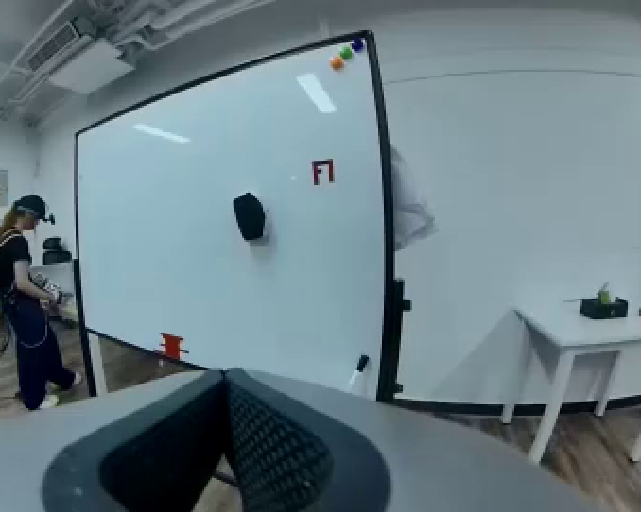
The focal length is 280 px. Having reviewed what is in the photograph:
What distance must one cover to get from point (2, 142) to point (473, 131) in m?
5.360

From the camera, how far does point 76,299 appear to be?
3.094 feet

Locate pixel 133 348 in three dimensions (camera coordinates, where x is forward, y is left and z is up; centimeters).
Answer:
(88.6, 67.2, -36.8)

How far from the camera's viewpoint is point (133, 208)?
81.0 centimetres

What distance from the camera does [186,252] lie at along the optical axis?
0.777m

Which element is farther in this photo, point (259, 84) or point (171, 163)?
point (171, 163)

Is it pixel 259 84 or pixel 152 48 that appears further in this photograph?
pixel 152 48

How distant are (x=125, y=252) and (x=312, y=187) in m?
0.697

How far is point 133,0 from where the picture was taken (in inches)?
56.92

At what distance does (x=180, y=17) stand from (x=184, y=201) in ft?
6.031

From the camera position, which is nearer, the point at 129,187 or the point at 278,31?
the point at 129,187

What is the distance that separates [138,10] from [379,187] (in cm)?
246.5

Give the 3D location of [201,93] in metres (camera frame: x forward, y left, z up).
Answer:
(0.703, 0.320, 0.480)

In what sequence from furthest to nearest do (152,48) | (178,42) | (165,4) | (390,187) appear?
(178,42), (152,48), (165,4), (390,187)

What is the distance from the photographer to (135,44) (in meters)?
1.843

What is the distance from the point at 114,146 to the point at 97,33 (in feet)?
6.421

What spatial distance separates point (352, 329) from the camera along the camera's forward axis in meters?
0.695

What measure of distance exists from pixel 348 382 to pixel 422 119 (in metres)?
1.660

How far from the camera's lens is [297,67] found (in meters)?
0.640

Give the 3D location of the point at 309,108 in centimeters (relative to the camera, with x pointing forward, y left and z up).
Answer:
(65.0, 1.2, 35.2)

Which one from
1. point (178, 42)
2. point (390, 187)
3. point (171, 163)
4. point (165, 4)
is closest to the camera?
point (390, 187)

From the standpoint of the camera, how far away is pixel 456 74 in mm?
1663

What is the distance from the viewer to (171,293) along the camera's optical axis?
80.9 centimetres
